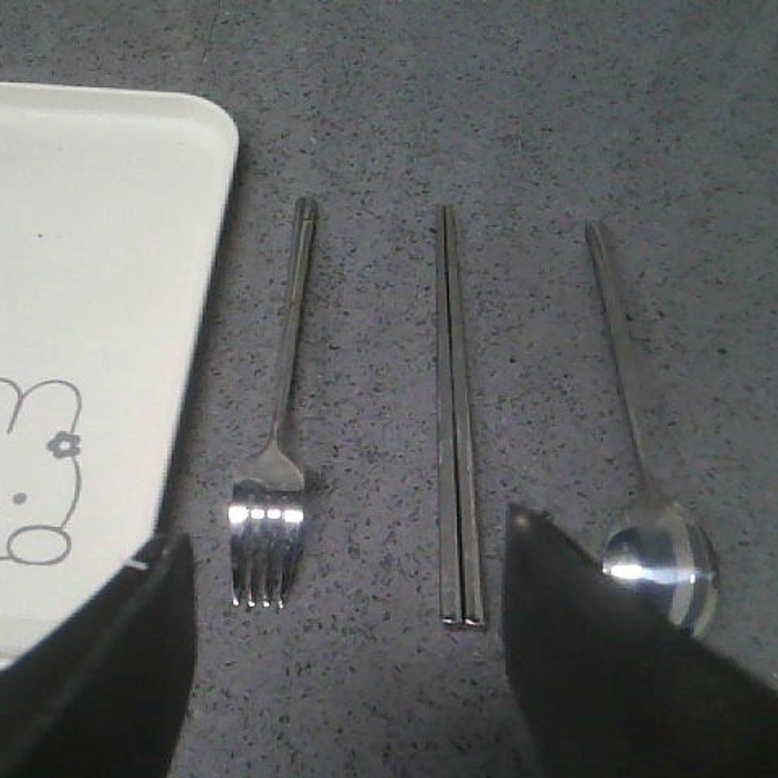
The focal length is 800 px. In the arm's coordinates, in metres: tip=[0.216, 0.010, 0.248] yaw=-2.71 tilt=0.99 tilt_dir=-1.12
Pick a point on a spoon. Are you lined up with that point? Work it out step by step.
Spoon: at (658, 555)
Where the gripper would land if it went straight down: (374, 773)
Gap right in the image ≈ 0.097 m
Gap up in the image ≈ 0.064 m
Image right, in the arm's axes = (cos(yaw), sin(yaw)) = (cos(-2.71), sin(-2.71)) = (-0.908, -0.418)
Image up, in the arm's axes = (-sin(yaw), cos(yaw)) = (0.418, -0.908)
Move = gap right * image right + gap up * image up = 0.097 * (-0.908, -0.418) + 0.064 * (0.418, -0.908) = (-0.061, -0.099) m
Goal = tip + move = (0.216, 0.010) + (-0.061, -0.099) = (0.155, -0.089) m
Length of the move = sqrt((-0.061)^2 + (-0.099)^2) = 0.116 m
Lined up (within 0.02 m)? 0.116 >= 0.02, so no
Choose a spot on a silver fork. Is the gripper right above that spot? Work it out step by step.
Silver fork: at (266, 511)
Where the gripper would land if it went straight down: (374, 773)
Gap right in the image ≈ -0.033 m
Gap up in the image ≈ 0.080 m
Image right, in the arm's axes = (cos(yaw), sin(yaw)) = (cos(-2.71), sin(-2.71)) = (-0.908, -0.418)
Image up, in the arm's axes = (-sin(yaw), cos(yaw)) = (0.418, -0.908)
Move = gap right * image right + gap up * image up = -0.033 * (-0.908, -0.418) + 0.080 * (0.418, -0.908) = (0.063, -0.059) m
Goal = tip + move = (0.216, 0.010) + (0.063, -0.059) = (0.279, -0.049) m
Length of the move = sqrt(0.063^2 + (-0.059)^2) = 0.086 m
Lined up (within 0.02 m)? 0.086 >= 0.02, so no
